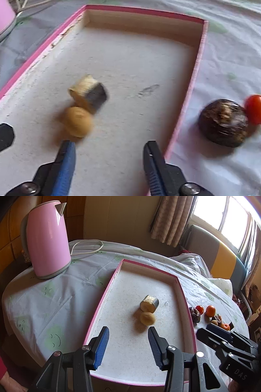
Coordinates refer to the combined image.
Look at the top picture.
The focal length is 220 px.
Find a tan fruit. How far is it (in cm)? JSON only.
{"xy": [78, 121], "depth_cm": 19.2}
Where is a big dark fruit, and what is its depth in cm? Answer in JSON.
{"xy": [223, 123], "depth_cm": 16.3}
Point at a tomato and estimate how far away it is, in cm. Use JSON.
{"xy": [257, 108], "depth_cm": 16.5}
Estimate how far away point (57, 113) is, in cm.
23.1
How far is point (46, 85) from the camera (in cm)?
26.2
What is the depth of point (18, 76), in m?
0.248
